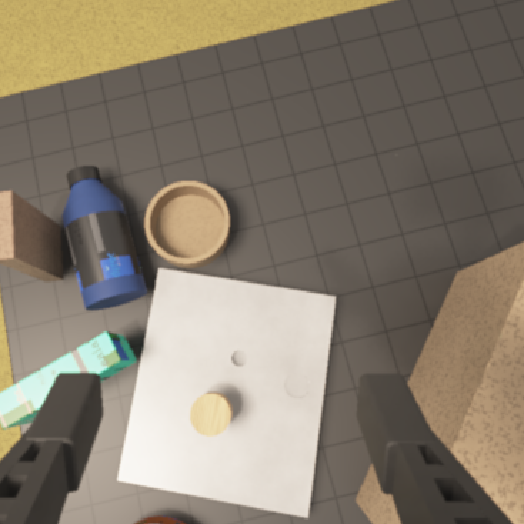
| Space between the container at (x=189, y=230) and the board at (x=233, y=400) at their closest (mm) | 5 mm |
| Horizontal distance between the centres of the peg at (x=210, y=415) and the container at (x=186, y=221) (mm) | 165 mm |
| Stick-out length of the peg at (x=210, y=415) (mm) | 38 mm |
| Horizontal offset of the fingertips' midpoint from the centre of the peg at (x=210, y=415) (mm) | 42 mm |
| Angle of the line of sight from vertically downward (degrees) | 10° |
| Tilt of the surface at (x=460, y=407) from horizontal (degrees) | 90° |
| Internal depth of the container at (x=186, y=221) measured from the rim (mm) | 27 mm |
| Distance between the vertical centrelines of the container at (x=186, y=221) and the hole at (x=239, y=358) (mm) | 127 mm |
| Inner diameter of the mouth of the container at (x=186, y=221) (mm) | 67 mm |
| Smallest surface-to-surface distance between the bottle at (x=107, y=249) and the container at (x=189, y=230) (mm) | 15 mm |
